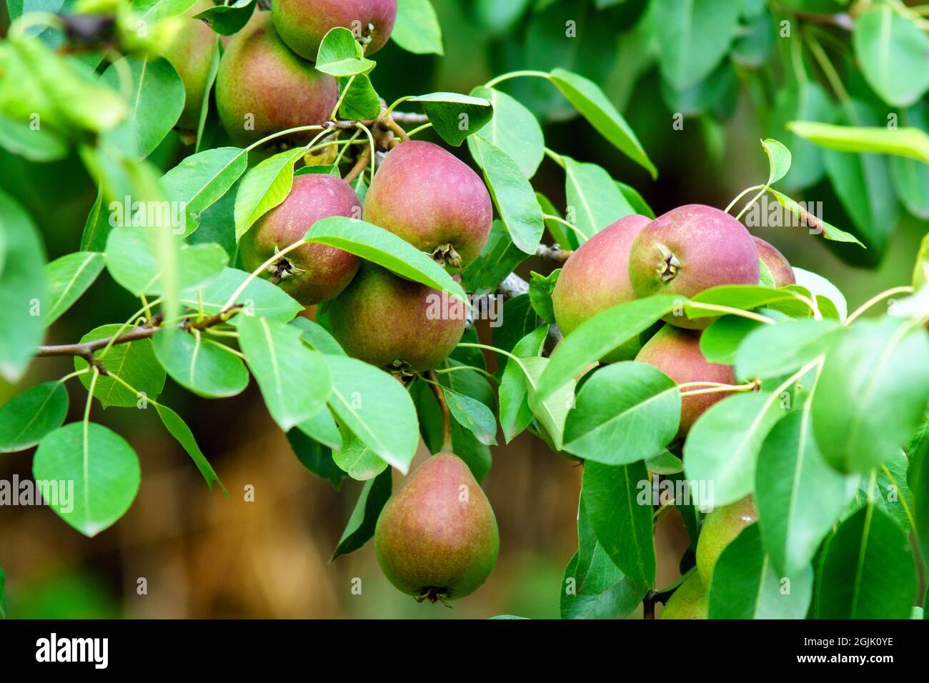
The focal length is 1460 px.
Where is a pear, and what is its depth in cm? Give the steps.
Position in the image: (437, 532)
Endpoints: (430, 601), (446, 453)
Span in pixels = √((446 - 430)² + (601 - 453)²) = 149 px
Actual span ≈ 7.0 cm
Distance from the camera = focal length · actual span / span in pixels = 1460 · 7.0 / 149 = 68.6 cm
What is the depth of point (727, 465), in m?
0.543
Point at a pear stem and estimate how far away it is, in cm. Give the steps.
Position in the image: (444, 411)
Endpoints: (433, 370), (451, 451)
Span in pixels = √((451 - 433)² + (451 - 370)²) = 83 px
Actual span ≈ 4.2 cm
Distance from the camera = focal length · actual span / span in pixels = 1460 · 4.2 / 83 = 73.9 cm
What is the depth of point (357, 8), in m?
0.709
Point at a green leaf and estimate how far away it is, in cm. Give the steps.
Position in the image: (797, 493)
Endpoints: (797, 411), (797, 571)
Span in pixels = 571 - 411 = 160 px
Actual span ≈ 5.8 cm
Distance from the camera = focal length · actual span / span in pixels = 1460 · 5.8 / 160 = 52.9 cm
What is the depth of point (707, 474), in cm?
54.2
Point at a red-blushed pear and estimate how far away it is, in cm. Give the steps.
Position in the image: (598, 278)
Endpoints: (569, 333), (619, 219)
Span in pixels = √((619 - 569)² + (333 - 219)²) = 124 px
Actual span ≈ 5.6 cm
Distance from the camera = focal length · actual span / span in pixels = 1460 · 5.6 / 124 = 65.9 cm
